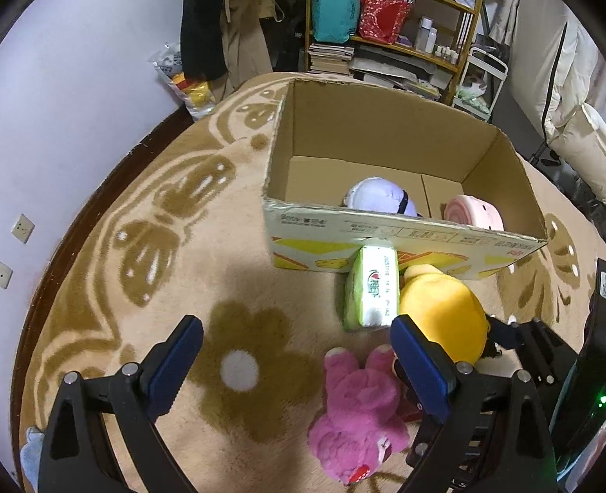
Okay, pixel column 412, row 60 versus pixel column 260, row 454: which one's closer to the camera?
Looks like pixel column 260, row 454.

Report the depth value at pixel column 217, row 315.
Estimated at 7.9 inches.

Quick check: how far is pixel column 217, row 315 from pixel column 185, row 121?
About 49.6 inches apart.

Guess how far pixel column 308, row 307 is from the lens.
About 8.3 inches.

Depth to pixel column 308, row 158, please.
I'd say 10.9 inches.

Depth order question: does pixel column 185, row 121 come after pixel column 410, row 187 going away from the camera? Yes or no?
Yes

